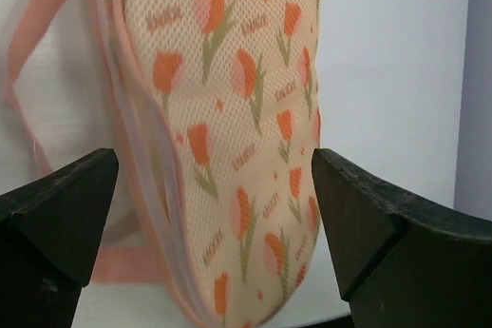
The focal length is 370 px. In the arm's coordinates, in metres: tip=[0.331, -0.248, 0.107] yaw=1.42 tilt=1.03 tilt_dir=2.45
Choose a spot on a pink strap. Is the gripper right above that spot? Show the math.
Pink strap: pixel (19, 67)
Spot straight below the gripper: (169, 146)
Gap right in the picture ≈ -0.048 m
Gap up in the picture ≈ 0.039 m
Picture right, in the arm's axes = (cos(yaw), sin(yaw)) = (cos(1.42), sin(1.42)) = (0.150, 0.989)
Picture up, in the arm's axes = (-sin(yaw), cos(yaw)) = (-0.989, 0.150)
Move = gap right × picture right + gap up × picture up = -0.048 × (0.150, 0.989) + 0.039 × (-0.989, 0.150) = (-0.046, -0.042) m
New position = tip + move = (0.331, -0.248) + (-0.046, -0.042) = (0.285, -0.290) m
Distance to move = √((-0.046)² + (-0.042)²) = 0.062 m
Lined up (within 0.02 m)? 0.062 ≥ 0.02, so no
